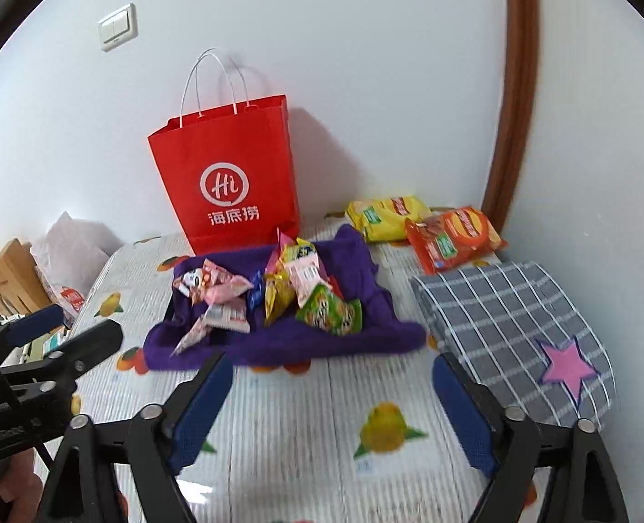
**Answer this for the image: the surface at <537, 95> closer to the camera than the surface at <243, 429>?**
Nope.

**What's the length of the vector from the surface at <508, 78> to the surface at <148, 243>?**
~92.2 cm.

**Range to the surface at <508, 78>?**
~40.9 cm.

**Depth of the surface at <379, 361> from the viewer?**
~34.4 cm.

